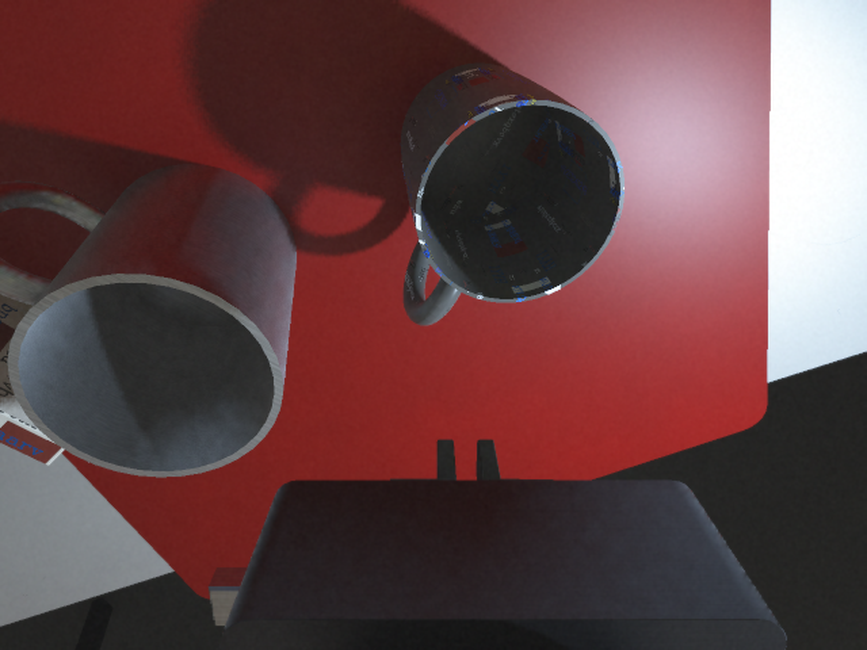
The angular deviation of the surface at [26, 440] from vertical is 90°.
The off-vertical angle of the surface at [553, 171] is 3°.
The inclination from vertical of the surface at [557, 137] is 3°.
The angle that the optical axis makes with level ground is 56°.
